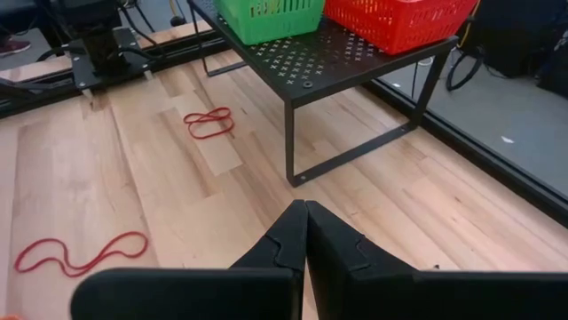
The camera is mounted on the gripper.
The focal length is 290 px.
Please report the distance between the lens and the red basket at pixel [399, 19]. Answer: The depth is 25.3 centimetres.
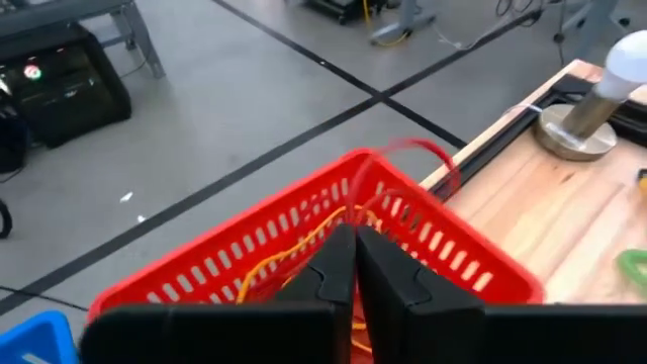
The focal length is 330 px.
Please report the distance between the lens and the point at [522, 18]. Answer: The depth is 266.1 centimetres.
